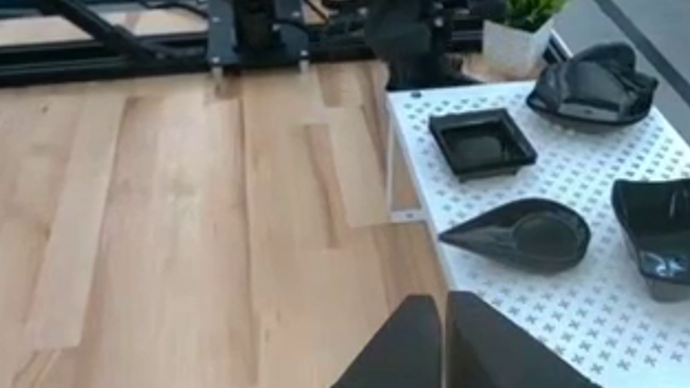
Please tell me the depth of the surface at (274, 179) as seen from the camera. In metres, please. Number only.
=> 0.734
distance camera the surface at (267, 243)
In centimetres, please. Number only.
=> 66.1
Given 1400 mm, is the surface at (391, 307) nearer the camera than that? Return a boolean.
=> true
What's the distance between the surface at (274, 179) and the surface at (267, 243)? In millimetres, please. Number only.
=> 94
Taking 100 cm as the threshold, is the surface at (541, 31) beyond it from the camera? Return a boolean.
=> false
